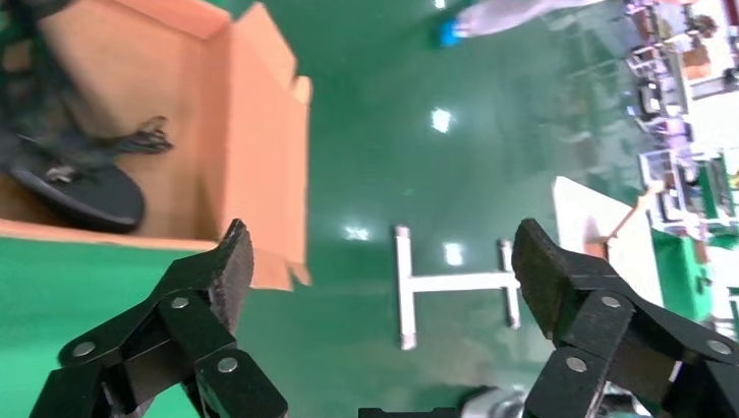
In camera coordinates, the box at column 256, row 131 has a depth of 472 mm.
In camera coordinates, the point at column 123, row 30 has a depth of 407 mm.
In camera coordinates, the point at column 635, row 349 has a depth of 102 mm.
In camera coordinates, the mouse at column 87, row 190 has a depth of 338 mm.
